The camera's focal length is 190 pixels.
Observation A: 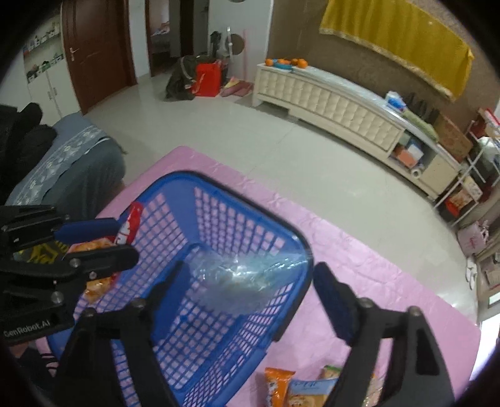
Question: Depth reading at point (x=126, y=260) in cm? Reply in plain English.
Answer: Depth: 9.5 cm.

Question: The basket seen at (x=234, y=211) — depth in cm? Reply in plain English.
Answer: About 17.8 cm from the camera.

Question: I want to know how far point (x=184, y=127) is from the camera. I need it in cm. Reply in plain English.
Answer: About 116.0 cm from the camera.

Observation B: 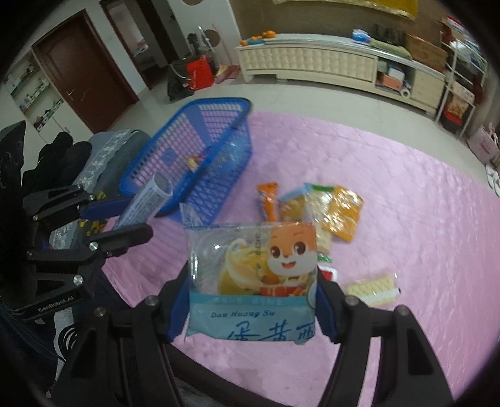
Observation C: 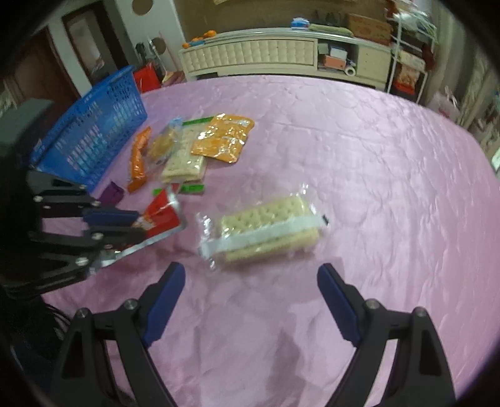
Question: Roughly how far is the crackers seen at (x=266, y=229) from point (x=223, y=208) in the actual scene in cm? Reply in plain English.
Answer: About 5.3 cm.

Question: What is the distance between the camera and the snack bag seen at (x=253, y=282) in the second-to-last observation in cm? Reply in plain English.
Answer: Approximately 8.0 cm.

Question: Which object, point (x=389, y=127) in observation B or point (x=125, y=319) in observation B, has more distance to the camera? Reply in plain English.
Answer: Looks like point (x=389, y=127) in observation B.

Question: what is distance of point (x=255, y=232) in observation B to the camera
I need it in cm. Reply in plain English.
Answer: It's 8.6 cm away.

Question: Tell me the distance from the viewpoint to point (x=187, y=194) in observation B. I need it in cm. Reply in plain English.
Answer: Its depth is about 22.3 cm.

